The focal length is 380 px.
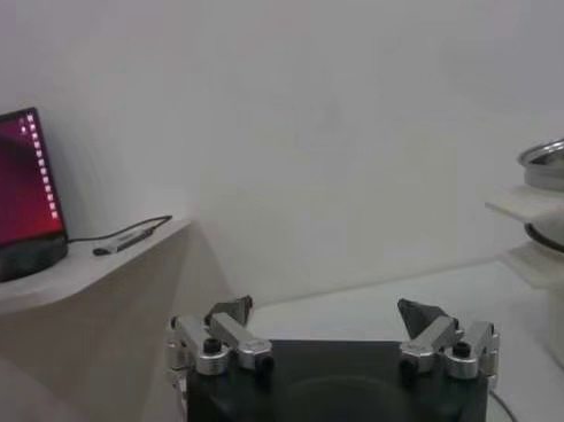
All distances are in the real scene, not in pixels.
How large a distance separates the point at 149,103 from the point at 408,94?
0.459m

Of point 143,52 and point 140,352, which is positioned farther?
point 140,352

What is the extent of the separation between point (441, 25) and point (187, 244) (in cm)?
59.7

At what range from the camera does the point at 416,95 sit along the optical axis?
0.623 metres

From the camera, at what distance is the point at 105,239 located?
687 mm

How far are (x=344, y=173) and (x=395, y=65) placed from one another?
20.0cm

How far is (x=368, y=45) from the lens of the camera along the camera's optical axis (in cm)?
61.9

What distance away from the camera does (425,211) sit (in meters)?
0.662

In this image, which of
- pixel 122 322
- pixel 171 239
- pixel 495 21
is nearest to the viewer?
pixel 495 21

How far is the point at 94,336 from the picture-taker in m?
0.847

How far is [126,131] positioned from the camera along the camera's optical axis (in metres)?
0.724

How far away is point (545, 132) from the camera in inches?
23.68

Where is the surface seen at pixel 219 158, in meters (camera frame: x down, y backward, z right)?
(-0.095, -0.704, -0.112)

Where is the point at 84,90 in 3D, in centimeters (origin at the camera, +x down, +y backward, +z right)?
(-22.2, -72.0, -36.1)

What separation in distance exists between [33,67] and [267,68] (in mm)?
437

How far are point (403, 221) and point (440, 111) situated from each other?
0.660 ft

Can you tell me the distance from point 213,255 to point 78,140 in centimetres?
33.4

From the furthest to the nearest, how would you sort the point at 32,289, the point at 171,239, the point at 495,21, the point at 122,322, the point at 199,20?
the point at 122,322
the point at 171,239
the point at 199,20
the point at 495,21
the point at 32,289

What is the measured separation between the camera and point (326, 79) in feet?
2.107

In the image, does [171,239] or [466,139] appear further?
[171,239]

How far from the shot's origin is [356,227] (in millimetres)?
689

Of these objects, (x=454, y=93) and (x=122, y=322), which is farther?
(x=122, y=322)

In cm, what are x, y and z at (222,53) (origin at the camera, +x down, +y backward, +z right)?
(-27.3, -66.3, -10.2)
